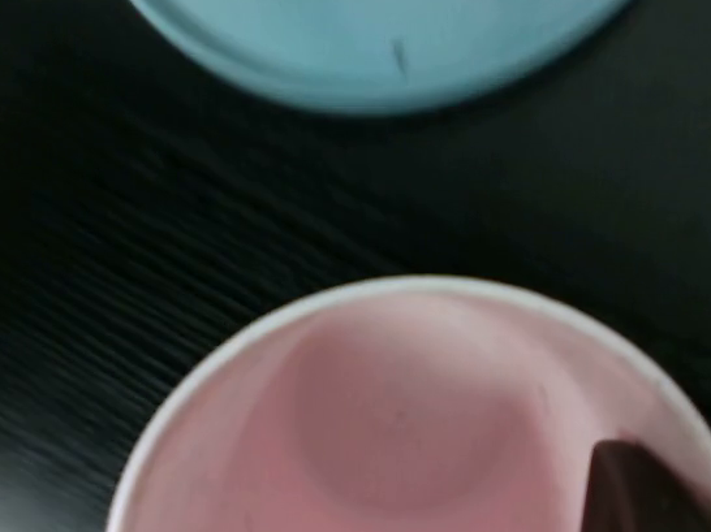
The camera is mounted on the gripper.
I'm checking: point (164, 224) further than 400mm from the camera? True or false?
false
For this image, is point (477, 172) less than 600mm away from the camera? True or false?
true
Measure the straight-line distance from point (164, 224) to point (405, 250). Report lengths in millimeters.
76
Need depth of point (680, 152) from the camera. Report lengths in millimeters.
225
What's the distance from my viewpoint to point (203, 297), in millimeters?
241
Point (680, 152) and point (203, 297): distance, in millimeters?
144
